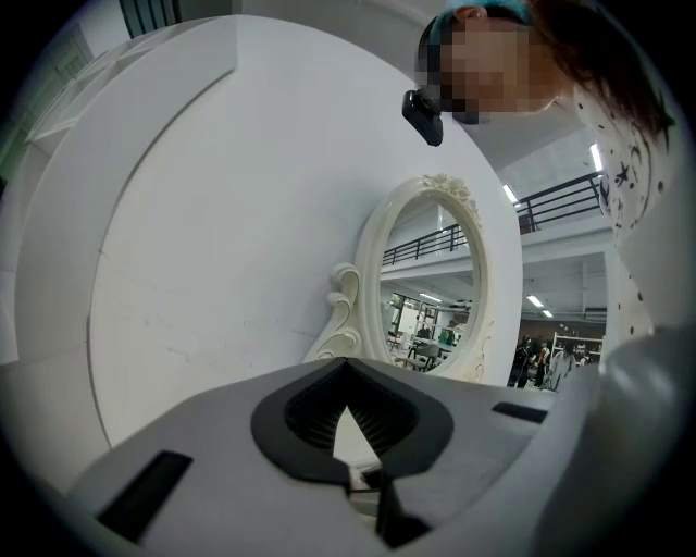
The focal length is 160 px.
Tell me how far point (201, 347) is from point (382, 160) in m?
0.688

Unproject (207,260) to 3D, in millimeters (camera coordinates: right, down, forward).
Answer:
(-301, -40, 292)

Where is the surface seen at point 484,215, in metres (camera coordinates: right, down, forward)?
(0.641, -0.294, 0.609)

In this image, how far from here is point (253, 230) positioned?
12.80 inches

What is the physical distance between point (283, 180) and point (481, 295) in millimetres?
729

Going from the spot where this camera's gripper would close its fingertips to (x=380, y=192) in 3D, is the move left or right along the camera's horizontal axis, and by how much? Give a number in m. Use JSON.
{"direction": "right", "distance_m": 0.084}

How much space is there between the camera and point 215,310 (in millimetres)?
293

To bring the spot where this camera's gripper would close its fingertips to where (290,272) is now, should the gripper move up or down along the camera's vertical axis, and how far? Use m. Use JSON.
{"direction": "up", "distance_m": 0.067}

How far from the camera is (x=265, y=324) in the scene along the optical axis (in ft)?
1.064

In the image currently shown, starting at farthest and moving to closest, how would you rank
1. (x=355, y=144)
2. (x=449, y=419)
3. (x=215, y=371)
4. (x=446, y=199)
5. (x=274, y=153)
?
(x=446, y=199) → (x=355, y=144) → (x=274, y=153) → (x=215, y=371) → (x=449, y=419)

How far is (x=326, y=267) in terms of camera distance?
0.370 m

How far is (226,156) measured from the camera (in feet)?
1.002

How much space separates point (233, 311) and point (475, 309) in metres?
0.744

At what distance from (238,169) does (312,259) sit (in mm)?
297

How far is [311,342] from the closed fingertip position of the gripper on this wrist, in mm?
271

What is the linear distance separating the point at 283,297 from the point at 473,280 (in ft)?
2.150

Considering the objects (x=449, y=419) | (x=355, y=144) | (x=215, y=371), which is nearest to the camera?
(x=449, y=419)

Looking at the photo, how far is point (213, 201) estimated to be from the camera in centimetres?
29.7

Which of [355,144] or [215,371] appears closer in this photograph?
[215,371]

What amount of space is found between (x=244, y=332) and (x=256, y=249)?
0.589 feet

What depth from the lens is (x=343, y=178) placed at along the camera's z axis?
1.289 feet

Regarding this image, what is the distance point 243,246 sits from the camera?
0.317 metres

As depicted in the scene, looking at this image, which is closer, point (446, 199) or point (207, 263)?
point (207, 263)

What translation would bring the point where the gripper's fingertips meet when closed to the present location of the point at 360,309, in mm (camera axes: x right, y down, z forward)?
(19, 9, 220)

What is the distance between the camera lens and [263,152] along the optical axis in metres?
0.334

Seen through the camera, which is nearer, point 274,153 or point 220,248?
point 220,248

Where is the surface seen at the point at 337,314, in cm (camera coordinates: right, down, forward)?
(-1.9, 7.3, 32.9)
